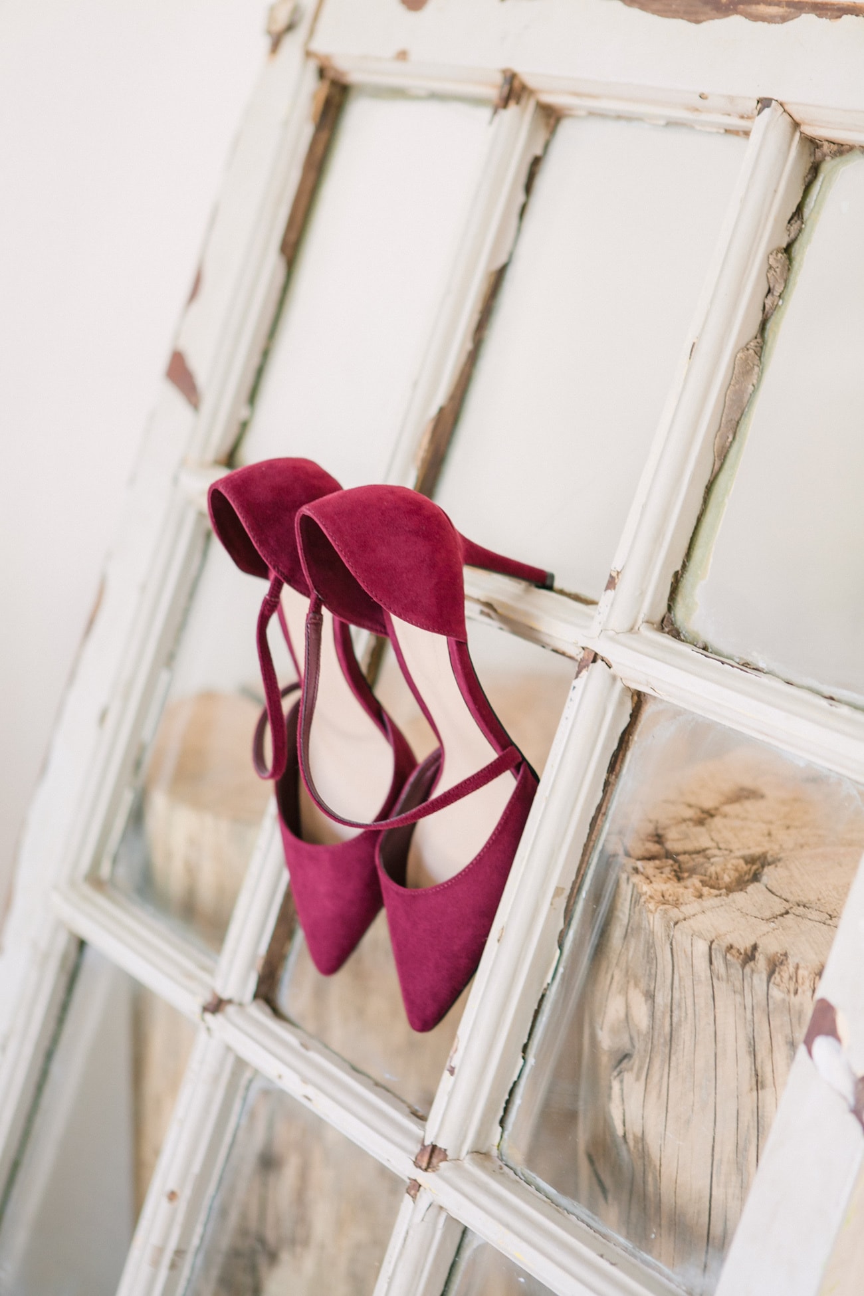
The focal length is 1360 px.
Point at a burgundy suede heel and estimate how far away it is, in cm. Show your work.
Position in the image: (425, 595)
Endpoints: (379, 486), (448, 1007)
Span in the image = sqrt((448 - 379)^2 + (1007 - 486)^2) = 526 px
Actual span: about 22.4 cm
Depth = focal length * actual span / span in the image = 1360 * 22.4 / 526 = 57.9 cm
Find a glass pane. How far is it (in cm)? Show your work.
Position in the image: (371, 968)
Endpoints: (351, 1062), (514, 638)
Span in the image = sqrt((514 - 351)^2 + (1062 - 638)^2) = 454 px
Actual span: about 21.7 cm
Depth = focal length * actual span / span in the image = 1360 * 21.7 / 454 = 65.0 cm
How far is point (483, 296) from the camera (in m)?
0.646
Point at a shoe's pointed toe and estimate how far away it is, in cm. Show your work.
Position in the image: (447, 912)
Endpoints: (406, 1013), (525, 765)
Span in the image = sqrt((525 - 406)^2 + (1013 - 765)^2) = 275 px
Actual span: about 12.0 cm
Depth = focal length * actual span / span in the image = 1360 * 12.0 / 275 = 59.3 cm
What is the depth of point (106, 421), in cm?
86.9
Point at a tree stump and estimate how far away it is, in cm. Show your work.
Position in the image: (191, 876)
Endpoints: (140, 1203), (218, 694)
Span in the image = sqrt((218 - 140)^2 + (1203 - 694)^2) = 515 px
Actual span: about 27.7 cm
Depth = focal length * actual span / span in the image = 1360 * 27.7 / 515 = 73.1 cm
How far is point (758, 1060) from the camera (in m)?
0.541
